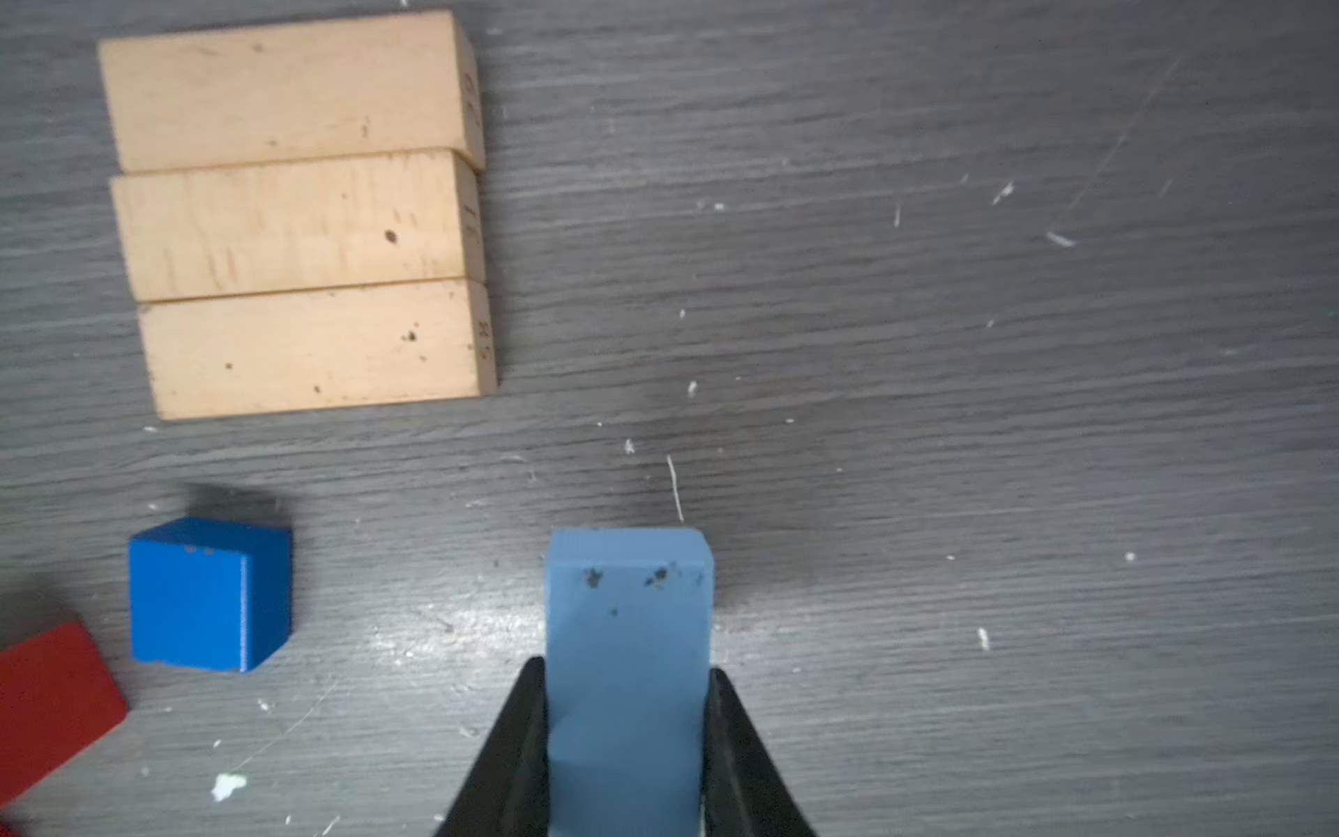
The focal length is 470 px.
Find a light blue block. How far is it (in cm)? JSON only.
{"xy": [630, 582], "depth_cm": 7.6}
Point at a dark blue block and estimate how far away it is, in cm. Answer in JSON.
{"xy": [211, 570], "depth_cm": 11.2}
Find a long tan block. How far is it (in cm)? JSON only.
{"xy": [379, 344], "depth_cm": 10.2}
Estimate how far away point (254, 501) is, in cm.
12.5
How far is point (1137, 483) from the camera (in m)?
0.12
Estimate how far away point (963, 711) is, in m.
0.13
